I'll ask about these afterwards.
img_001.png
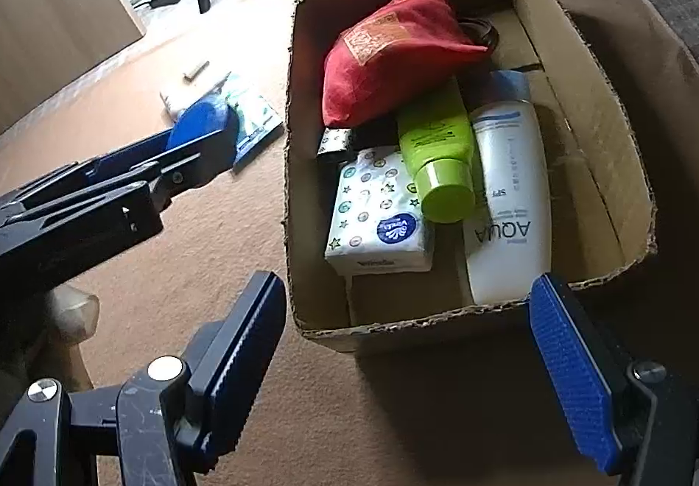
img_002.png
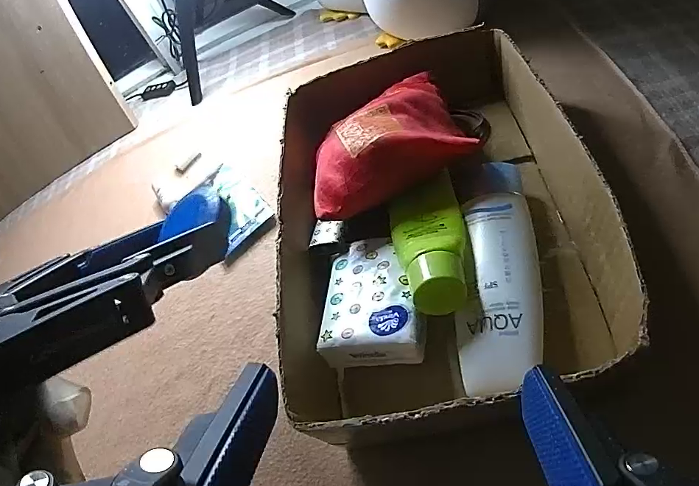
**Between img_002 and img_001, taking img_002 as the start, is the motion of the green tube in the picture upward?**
yes

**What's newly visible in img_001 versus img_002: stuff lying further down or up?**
down

